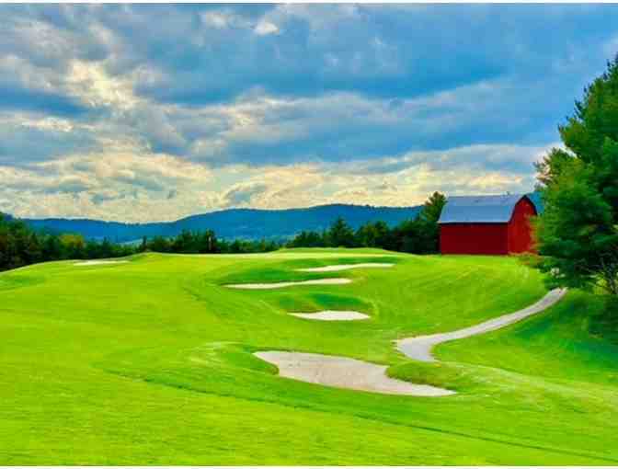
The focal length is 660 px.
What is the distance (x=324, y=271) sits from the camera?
4862 centimetres

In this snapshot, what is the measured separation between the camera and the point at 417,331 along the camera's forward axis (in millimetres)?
36219

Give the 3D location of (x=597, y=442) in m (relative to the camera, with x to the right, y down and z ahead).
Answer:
(6.29, 4.54, 14.49)

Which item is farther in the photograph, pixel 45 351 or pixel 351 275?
pixel 351 275

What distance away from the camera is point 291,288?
43438mm

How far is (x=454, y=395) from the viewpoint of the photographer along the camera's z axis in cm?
1873

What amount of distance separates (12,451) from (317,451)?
449cm

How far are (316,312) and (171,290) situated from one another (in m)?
8.80

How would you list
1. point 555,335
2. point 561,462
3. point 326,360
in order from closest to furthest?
1. point 561,462
2. point 326,360
3. point 555,335

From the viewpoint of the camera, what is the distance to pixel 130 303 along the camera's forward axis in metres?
34.6

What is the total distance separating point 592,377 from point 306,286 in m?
20.2

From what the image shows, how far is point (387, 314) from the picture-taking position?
130 feet

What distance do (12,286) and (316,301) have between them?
21660mm

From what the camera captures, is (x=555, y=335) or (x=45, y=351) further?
(x=555, y=335)

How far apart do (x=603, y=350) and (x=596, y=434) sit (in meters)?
20.6

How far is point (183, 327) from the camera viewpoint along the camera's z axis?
3028 cm

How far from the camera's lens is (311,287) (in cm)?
4381

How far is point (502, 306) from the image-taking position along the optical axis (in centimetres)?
4272

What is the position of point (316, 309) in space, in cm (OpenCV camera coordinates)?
(46, 441, 3912)

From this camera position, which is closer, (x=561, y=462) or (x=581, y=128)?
(x=561, y=462)

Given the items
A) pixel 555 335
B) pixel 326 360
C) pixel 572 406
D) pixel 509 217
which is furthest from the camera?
pixel 509 217

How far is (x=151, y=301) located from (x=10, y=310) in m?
7.38

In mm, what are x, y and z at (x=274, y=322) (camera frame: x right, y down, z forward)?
(-1798, 4579, 34656)
